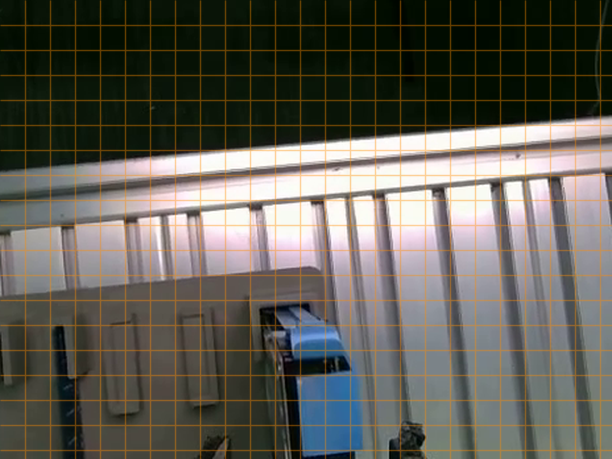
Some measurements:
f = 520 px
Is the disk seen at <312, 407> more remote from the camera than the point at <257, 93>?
No
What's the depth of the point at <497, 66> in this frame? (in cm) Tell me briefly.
Maybe 122.2 centimeters.
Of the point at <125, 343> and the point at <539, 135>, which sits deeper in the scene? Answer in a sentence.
I think the point at <539, 135>.
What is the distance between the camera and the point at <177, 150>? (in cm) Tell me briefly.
About 113.4 centimeters from the camera.
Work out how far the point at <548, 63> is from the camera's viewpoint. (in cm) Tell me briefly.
124.0 centimeters, roughly.
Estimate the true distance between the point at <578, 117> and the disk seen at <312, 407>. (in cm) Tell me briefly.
129.1 centimeters or so.
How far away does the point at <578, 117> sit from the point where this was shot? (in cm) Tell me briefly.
124.8 centimeters.
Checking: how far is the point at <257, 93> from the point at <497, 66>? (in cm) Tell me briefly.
About 55.7 centimeters, straight-line.
